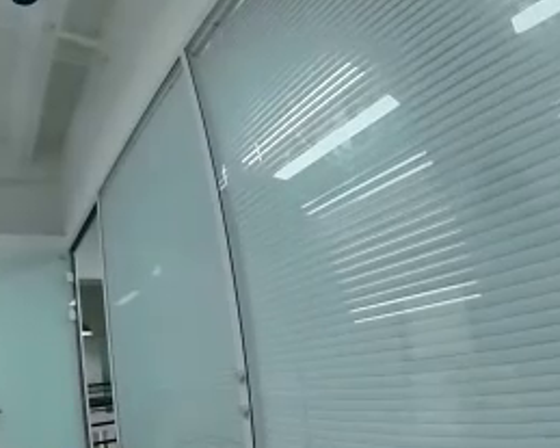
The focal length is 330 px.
**Question:** Tell me: the surface at (301, 85) or the surface at (370, 364), which is nearer the camera? Tell me briefly.
**Answer:** It looks like the surface at (370, 364) is nearer.

**Question:** Need the closer of the surface at (392, 130) and the surface at (63, 215) to the camera. Tell me briefly.
**Answer:** The closer one is the surface at (392, 130).

**Question:** Given the surface at (137, 174) and the surface at (89, 163), return the one closer to the camera. Tell me briefly.
**Answer:** That's the surface at (137, 174).

**Question:** Could you estimate how far the surface at (401, 401) is from the camera? Tell me briefly.
**Answer:** Its depth is about 588 millimeters.

**Question:** Work out how far the surface at (89, 163) is from the surface at (392, 130). Tell me briefly.
**Answer:** Close to 2021 millimeters.

**Question:** Judging from the image, how far is the surface at (63, 215) from the surface at (370, 364)? Tell me briefly.
**Answer:** It's about 2841 millimeters.

